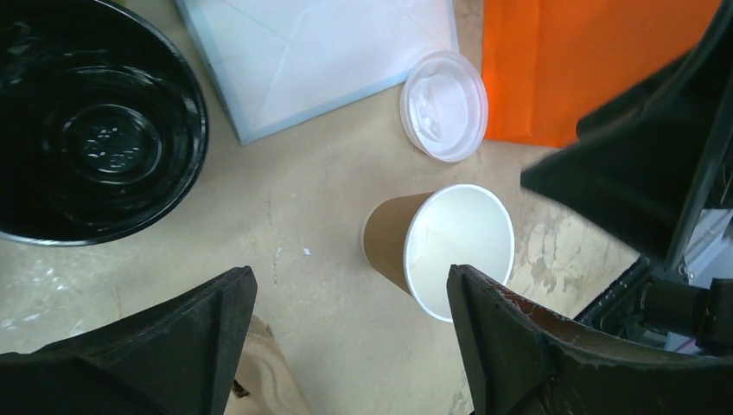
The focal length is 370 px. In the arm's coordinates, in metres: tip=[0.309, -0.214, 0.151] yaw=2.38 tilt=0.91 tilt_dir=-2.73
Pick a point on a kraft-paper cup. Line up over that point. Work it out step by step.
Kraft-paper cup: pixel (431, 231)
Where the gripper would land: (275, 243)
Error right in the image ≈ 0.132 m
Error up in the image ≈ 0.005 m
Image right, in the arm's axes = (cos(yaw), sin(yaw)) = (cos(2.38), sin(2.38)) = (-0.724, 0.690)
Image up, in the arm's axes = (-sin(yaw), cos(yaw)) = (-0.690, -0.724)
Move = error right * image right + error up * image up = 0.132 * (-0.724, 0.690) + 0.005 * (-0.690, -0.724) = (-0.099, 0.087) m
Target = tip + move = (0.309, -0.214) + (-0.099, 0.087) = (0.210, -0.127) m
Distance to move = sqrt((-0.099)^2 + 0.087^2) = 0.132 m
Lined up before the move (within 0.02 m)? 0.132 >= 0.02, so no
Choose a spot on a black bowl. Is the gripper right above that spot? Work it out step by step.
Black bowl: pixel (105, 133)
Where the gripper would land: (275, 243)
Error right in the image ≈ -0.100 m
Error up in the image ≈ 0.067 m
Image right, in the arm's axes = (cos(yaw), sin(yaw)) = (cos(2.38), sin(2.38)) = (-0.724, 0.690)
Image up, in the arm's axes = (-sin(yaw), cos(yaw)) = (-0.690, -0.724)
Move = error right * image right + error up * image up = -0.100 * (-0.724, 0.690) + 0.067 * (-0.690, -0.724) = (0.026, -0.118) m
Target = tip + move = (0.309, -0.214) + (0.026, -0.118) = (0.335, -0.332) m
Distance to move = sqrt(0.026^2 + (-0.118)^2) = 0.121 m
Lined up (within 0.02 m)? 0.121 >= 0.02, so no
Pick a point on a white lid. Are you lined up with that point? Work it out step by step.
White lid: pixel (443, 103)
Where the gripper would land: (275, 243)
Error right in the image ≈ 0.146 m
Error up in the image ≈ 0.118 m
Image right, in the arm's axes = (cos(yaw), sin(yaw)) = (cos(2.38), sin(2.38)) = (-0.724, 0.690)
Image up, in the arm's axes = (-sin(yaw), cos(yaw)) = (-0.690, -0.724)
Move = error right * image right + error up * image up = 0.146 * (-0.724, 0.690) + 0.118 * (-0.690, -0.724) = (-0.187, 0.015) m
Target = tip + move = (0.309, -0.214) + (-0.187, 0.015) = (0.122, -0.199) m
Distance to move = sqrt((-0.187)^2 + 0.015^2) = 0.188 m
Lined up (within 0.02 m)? 0.188 >= 0.02, so no
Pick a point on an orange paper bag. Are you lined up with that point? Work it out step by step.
Orange paper bag: pixel (571, 49)
Where the gripper would land: (275, 243)
Error right in the image ≈ 0.202 m
Error up in the image ≈ 0.145 m
Image right, in the arm's axes = (cos(yaw), sin(yaw)) = (cos(2.38), sin(2.38)) = (-0.724, 0.690)
Image up, in the arm's axes = (-sin(yaw), cos(yaw)) = (-0.690, -0.724)
Move = error right * image right + error up * image up = 0.202 * (-0.724, 0.690) + 0.145 * (-0.690, -0.724) = (-0.246, 0.034) m
Target = tip + move = (0.309, -0.214) + (-0.246, 0.034) = (0.063, -0.180) m
Distance to move = sqrt((-0.246)^2 + 0.034^2) = 0.248 m
Lined up (within 0.02 m)? 0.248 >= 0.02, so no
